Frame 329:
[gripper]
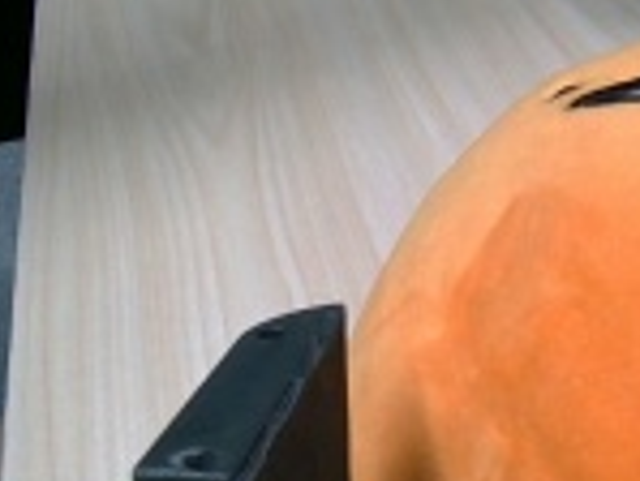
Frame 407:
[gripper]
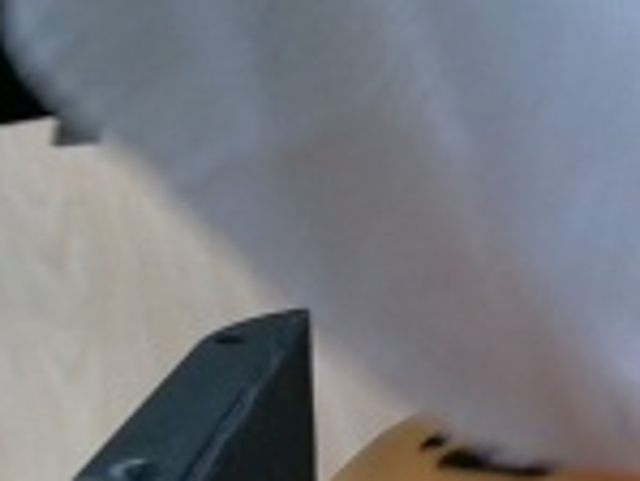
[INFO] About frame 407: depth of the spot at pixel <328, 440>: 30.9 centimeters
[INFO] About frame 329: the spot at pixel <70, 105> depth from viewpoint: 37.7 centimeters
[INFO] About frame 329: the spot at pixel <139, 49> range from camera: 39.7 centimeters
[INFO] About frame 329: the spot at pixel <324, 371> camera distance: 9.1 centimeters
